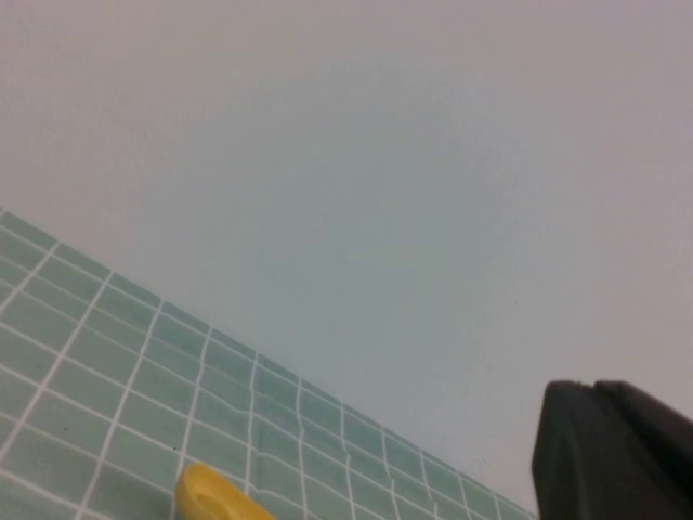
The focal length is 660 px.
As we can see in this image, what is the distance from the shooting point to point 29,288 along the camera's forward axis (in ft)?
1.565

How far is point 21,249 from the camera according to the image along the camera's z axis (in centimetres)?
51.4

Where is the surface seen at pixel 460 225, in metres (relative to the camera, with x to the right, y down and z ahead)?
(0.103, -0.043, 0.575)

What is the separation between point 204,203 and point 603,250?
0.354 meters

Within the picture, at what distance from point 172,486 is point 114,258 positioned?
24.6cm

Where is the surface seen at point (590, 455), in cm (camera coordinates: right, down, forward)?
(3.2, 2.3, 8.6)

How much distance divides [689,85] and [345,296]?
33.4cm

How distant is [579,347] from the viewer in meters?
0.623

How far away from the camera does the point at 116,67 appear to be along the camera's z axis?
0.517m

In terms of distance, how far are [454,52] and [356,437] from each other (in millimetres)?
341

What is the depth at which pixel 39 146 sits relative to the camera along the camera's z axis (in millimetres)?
536

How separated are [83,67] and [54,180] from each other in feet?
0.315

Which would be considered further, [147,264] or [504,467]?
[504,467]

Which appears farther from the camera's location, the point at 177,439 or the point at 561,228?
the point at 561,228

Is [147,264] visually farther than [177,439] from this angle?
Yes

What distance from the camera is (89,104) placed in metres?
0.526

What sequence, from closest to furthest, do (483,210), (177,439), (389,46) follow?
(177,439) → (389,46) → (483,210)

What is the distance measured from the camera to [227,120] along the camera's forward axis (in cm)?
53.5

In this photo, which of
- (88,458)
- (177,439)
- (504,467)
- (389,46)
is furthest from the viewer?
(504,467)

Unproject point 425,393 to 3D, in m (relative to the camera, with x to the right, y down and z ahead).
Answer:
(0.079, 0.116, 0.636)

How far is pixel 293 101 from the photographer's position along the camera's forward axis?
0.532 metres

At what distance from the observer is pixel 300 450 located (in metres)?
0.521

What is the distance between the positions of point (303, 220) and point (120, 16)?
0.211 m
